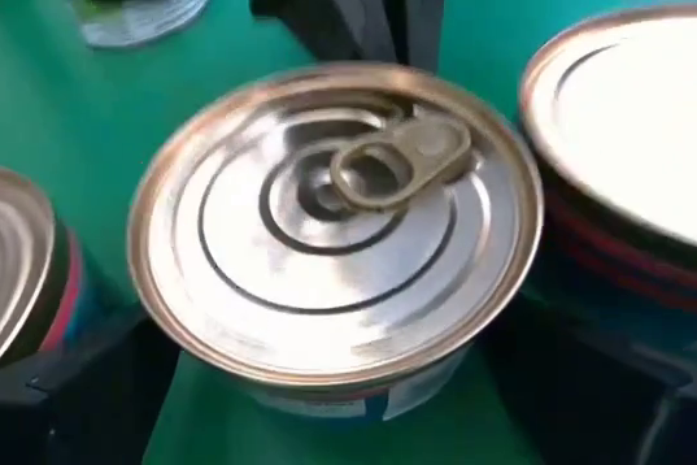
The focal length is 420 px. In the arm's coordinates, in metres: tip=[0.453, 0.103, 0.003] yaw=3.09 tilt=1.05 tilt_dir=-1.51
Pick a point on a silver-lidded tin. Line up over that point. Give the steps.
Silver-lidded tin: at (321, 281)
Going straight down, the gripper lands at: (335, 304)
Gap right in the image ≈ 0.000 m
Gap up in the image ≈ -0.011 m (measured in the arm's xy plane; from this camera angle, the point appears above the landing spot)
Image right, in the arm's axes = (cos(yaw), sin(yaw)) = (cos(3.09), sin(3.09)) = (-0.999, 0.052)
Image up, in the arm's axes = (-sin(yaw), cos(yaw)) = (-0.052, -0.999)
Move = gap right × image right + gap up × image up = 0.000 × (-0.999, 0.052) + (-0.011) × (-0.052, -0.999) = (0.001, 0.011) m
Goal = tip + move = (0.453, 0.103) + (0.001, 0.011) = (0.454, 0.114) m
Distance to move = √(0.001² + 0.011²) = 0.011 m
Lined up to begin with (within 0.02 m)? 0.011 < 0.02, so yes
